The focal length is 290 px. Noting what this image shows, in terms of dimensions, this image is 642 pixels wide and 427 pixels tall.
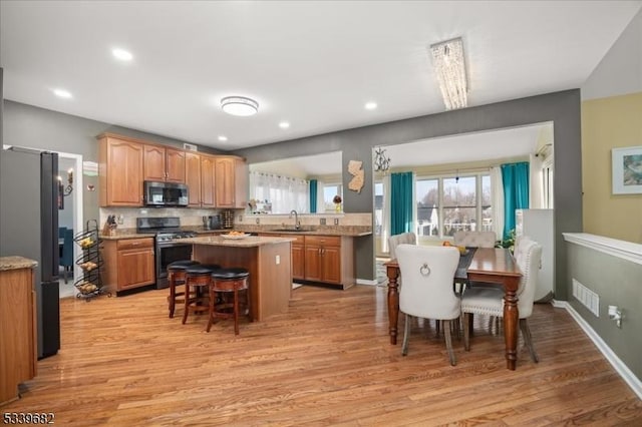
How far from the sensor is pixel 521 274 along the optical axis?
87.0 inches

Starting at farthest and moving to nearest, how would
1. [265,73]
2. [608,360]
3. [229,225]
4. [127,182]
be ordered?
[229,225] → [127,182] → [265,73] → [608,360]

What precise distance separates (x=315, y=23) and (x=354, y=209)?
323cm

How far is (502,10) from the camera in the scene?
2135 mm

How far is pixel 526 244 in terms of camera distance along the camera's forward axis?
2.51 meters

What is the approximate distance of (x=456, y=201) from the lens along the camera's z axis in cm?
773

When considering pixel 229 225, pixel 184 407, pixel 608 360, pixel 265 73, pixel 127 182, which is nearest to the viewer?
pixel 184 407

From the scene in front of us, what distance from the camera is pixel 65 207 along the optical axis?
690cm

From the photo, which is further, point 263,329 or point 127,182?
point 127,182

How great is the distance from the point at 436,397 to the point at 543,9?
111 inches

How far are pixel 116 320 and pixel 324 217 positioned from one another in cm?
342

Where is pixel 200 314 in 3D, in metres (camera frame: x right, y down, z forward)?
(-1.46, 1.22, 3.53)

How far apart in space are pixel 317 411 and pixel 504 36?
10.4 ft

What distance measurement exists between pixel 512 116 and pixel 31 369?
5379 millimetres

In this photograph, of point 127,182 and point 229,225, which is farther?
point 229,225

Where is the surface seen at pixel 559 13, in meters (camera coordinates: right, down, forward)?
(1.77, -1.48, 2.17)

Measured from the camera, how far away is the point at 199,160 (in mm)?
5738

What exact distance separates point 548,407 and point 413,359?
872mm

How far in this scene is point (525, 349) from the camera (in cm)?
256

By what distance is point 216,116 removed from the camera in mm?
4398

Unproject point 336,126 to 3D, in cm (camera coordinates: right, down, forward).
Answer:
(27, -149, 500)

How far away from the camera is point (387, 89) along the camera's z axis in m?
3.50

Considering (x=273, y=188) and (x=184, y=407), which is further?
(x=273, y=188)
